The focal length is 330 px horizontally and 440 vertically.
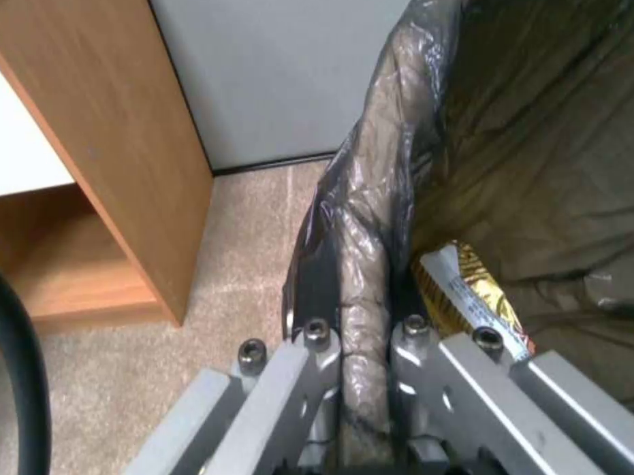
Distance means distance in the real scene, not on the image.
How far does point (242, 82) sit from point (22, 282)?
0.52m

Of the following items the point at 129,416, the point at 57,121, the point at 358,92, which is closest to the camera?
the point at 57,121

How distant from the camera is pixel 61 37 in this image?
0.40m

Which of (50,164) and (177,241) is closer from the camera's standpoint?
(50,164)

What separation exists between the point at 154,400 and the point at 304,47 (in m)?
0.54

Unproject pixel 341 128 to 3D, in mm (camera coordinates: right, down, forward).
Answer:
(54, -179, 741)

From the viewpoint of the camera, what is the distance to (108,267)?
64.8 cm

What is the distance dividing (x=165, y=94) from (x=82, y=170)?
0.24 meters

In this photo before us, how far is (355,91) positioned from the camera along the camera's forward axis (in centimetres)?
68.3

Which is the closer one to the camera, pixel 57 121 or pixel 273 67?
pixel 57 121

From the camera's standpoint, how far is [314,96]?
2.273 ft

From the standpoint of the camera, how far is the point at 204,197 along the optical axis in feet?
2.50

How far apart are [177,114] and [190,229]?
17.2cm

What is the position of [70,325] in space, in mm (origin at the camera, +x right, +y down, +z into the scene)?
(-474, 127, 645)

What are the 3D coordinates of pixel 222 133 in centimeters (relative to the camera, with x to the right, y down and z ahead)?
(-21.1, -17.3, 75.2)

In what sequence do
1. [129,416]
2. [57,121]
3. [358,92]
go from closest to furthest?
[57,121] < [129,416] < [358,92]

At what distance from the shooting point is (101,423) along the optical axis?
1.816 feet

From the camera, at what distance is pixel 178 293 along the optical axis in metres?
0.63

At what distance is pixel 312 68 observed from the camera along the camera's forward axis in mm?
655

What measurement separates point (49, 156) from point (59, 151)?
1.2cm

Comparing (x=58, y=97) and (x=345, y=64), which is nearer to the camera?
(x=58, y=97)

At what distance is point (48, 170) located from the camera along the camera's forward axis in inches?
15.59

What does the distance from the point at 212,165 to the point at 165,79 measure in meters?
0.21
